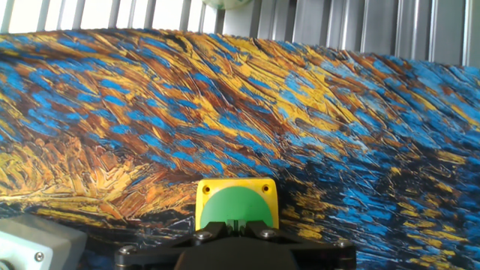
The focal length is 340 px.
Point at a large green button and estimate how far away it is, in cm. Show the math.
Pixel: (235, 203)
Edges: (204, 207), (267, 206)
Size in pixels = sqrt((267 - 204)^2 + (207 - 206)^2) = 63 px
Physical size ≈ 5.3 cm
Distance = focal length * physical size / size in pixels = 340 * 5.3 / 63 = 28.6 cm
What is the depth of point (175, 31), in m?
0.377
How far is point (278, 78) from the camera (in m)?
0.379
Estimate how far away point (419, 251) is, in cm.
36.0
